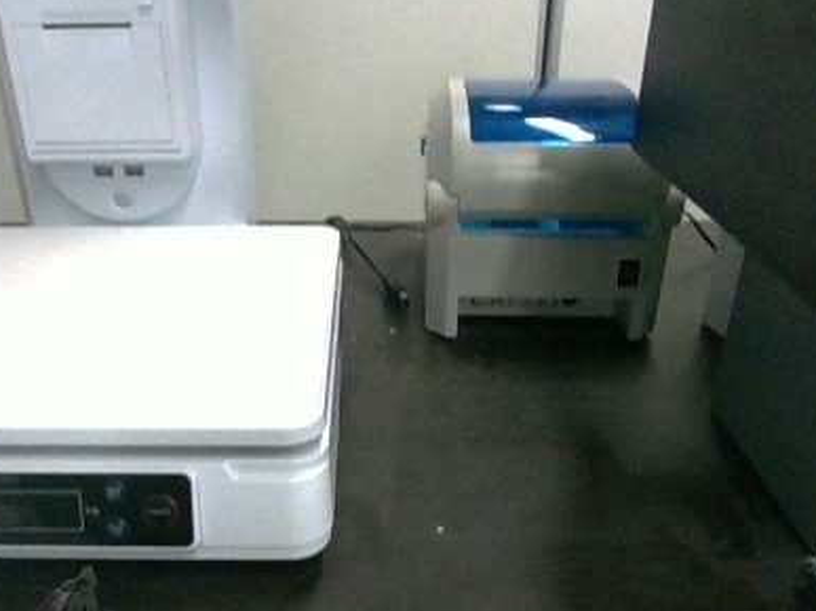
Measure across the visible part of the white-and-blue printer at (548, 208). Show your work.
Physical size ≈ 18.7 cm
Edge pixels: (425, 207), (683, 211)
Apparent size = sqrt((683 - 425)^2 + (211 - 207)^2) = 258 px
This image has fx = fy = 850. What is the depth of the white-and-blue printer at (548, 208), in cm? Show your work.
Distance from the camera = focal length * physical size / apparent size = 850 * 18.7 / 258 = 61.6 cm
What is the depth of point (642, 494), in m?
0.486
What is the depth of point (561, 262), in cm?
62.9
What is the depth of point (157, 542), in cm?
39.6
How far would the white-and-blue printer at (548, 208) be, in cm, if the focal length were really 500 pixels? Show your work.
Distance from the camera = focal length * physical size / apparent size = 500 * 18.7 / 258 = 36.2 cm
